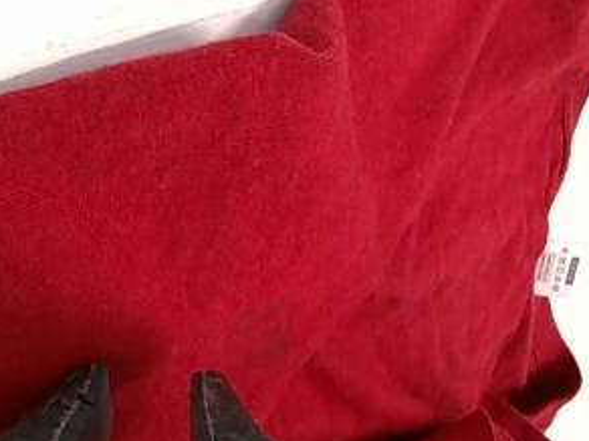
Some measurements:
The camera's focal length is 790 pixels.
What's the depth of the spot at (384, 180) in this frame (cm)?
20.9 centimetres
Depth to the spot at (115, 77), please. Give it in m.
0.128 metres
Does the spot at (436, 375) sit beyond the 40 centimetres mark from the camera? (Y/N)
N
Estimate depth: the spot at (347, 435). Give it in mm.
230 millimetres
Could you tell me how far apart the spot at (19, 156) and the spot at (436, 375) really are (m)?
0.185 metres
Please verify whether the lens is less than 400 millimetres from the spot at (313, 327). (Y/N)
Y
